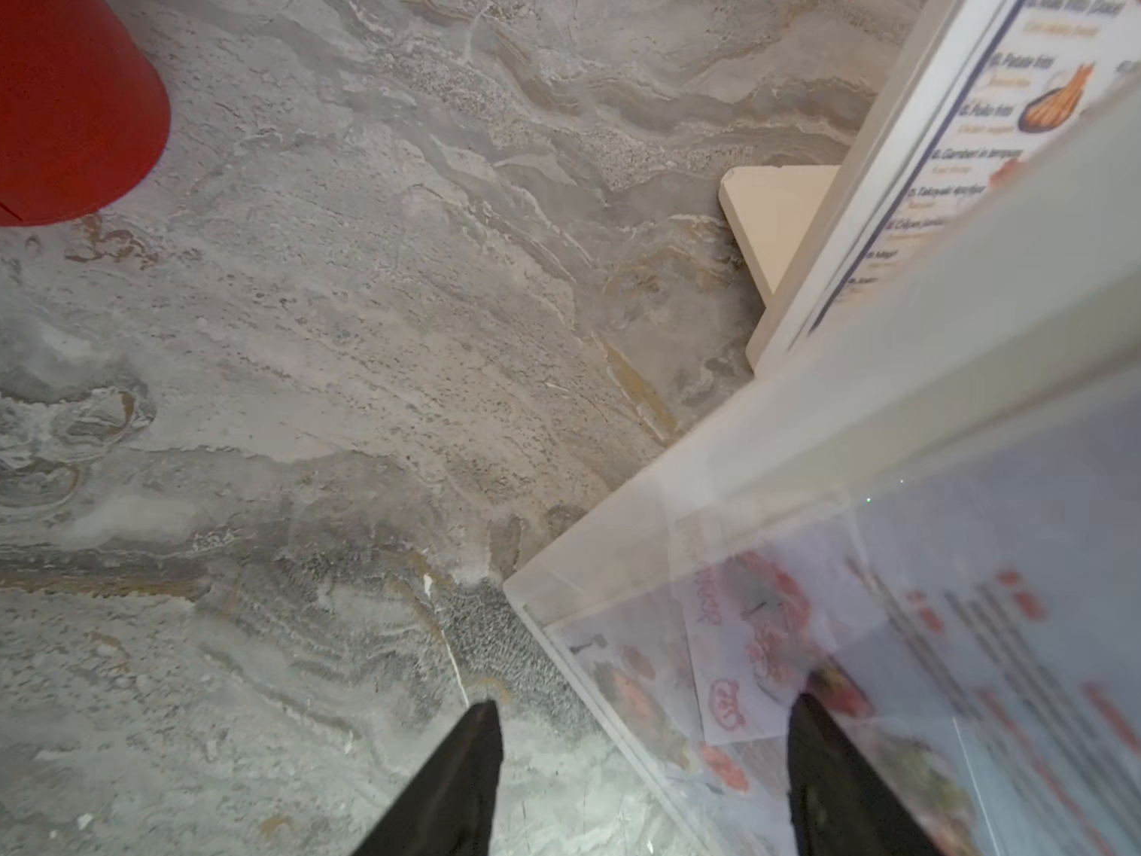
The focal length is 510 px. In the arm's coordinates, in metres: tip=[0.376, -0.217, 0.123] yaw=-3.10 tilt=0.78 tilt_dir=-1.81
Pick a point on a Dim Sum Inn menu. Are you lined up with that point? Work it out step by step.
Dim Sum Inn menu: at (1084, 24)
Going straight down, the gripper lands at: (577, 657)
Error right in the image ≈ 0.109 m
Error up in the image ≈ 0.153 m
Image right, in the arm's axes = (cos(yaw), sin(yaw)) = (cos(-3.10), sin(-3.10)) = (-0.999, -0.042)
Image up, in the arm's axes = (-sin(yaw), cos(yaw)) = (0.042, -0.999)
Move = error right · image right + error up · image up = 0.109 · (-0.999, -0.042) + 0.153 · (0.042, -0.999) = (-0.102, -0.157) m
Target = tip + move = (0.376, -0.217) + (-0.102, -0.157) = (0.274, -0.374) m
Distance to move = √((-0.102)² + (-0.157)²) = 0.187 m
Lined up (within 0.02 m)? 0.187 ≥ 0.02, so no
